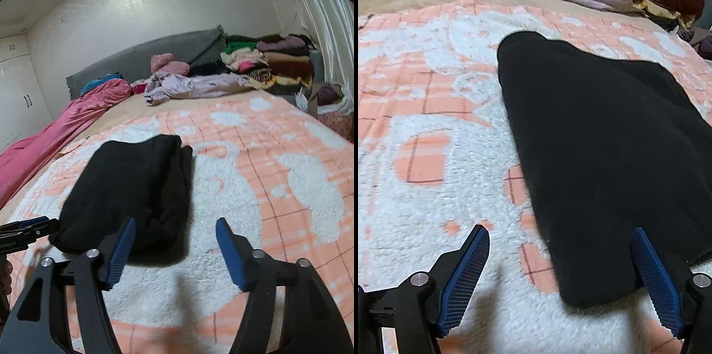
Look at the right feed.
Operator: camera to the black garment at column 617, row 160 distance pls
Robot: ~5.7 inches
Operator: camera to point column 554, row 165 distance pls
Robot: ~6.0 inches
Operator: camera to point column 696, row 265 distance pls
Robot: ~6.2 inches
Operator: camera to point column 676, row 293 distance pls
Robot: ~2.6 inches
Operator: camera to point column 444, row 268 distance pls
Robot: ~3.3 inches
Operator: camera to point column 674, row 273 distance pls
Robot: ~2.9 inches
